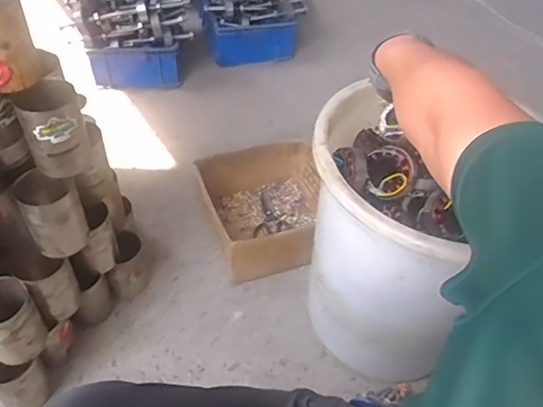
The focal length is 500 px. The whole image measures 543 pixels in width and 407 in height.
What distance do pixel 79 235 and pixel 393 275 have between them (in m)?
0.524

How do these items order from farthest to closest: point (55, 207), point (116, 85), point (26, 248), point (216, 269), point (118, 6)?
point (116, 85) → point (118, 6) → point (216, 269) → point (26, 248) → point (55, 207)

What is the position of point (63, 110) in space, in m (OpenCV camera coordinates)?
(-0.306, -0.137, 0.733)

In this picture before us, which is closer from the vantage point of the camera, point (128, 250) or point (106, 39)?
point (128, 250)

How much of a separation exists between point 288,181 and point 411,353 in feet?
2.044

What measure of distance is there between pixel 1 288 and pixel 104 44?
956 mm

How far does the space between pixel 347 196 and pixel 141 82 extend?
1112 mm

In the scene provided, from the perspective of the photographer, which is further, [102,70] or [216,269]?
[102,70]

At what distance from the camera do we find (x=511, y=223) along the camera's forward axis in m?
0.285

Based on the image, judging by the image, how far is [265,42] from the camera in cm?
174.0

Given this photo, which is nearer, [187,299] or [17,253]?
[17,253]

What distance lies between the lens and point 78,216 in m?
0.831

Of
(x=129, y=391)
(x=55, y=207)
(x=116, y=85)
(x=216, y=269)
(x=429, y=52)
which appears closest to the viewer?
(x=129, y=391)

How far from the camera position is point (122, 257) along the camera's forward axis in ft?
3.291

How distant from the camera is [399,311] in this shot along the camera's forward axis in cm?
78.4

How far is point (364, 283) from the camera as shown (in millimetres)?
809

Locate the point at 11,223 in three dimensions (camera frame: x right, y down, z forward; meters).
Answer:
(-0.434, 0.034, 0.831)

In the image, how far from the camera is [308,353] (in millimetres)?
1044

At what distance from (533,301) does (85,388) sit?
41.5 centimetres

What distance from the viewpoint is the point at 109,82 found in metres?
1.590

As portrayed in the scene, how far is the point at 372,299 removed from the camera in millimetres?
818

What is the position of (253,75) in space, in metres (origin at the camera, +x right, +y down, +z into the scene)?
(-0.060, -0.423, 1.659)

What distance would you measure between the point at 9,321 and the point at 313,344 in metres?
0.584
